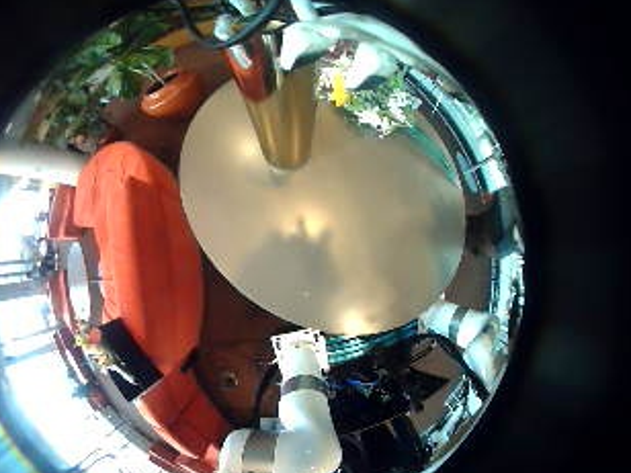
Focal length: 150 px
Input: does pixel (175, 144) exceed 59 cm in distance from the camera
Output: Yes
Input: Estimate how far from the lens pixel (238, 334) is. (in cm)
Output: 88.7 cm
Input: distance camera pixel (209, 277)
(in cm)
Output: 90.1 cm
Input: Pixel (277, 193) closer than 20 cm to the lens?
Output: No
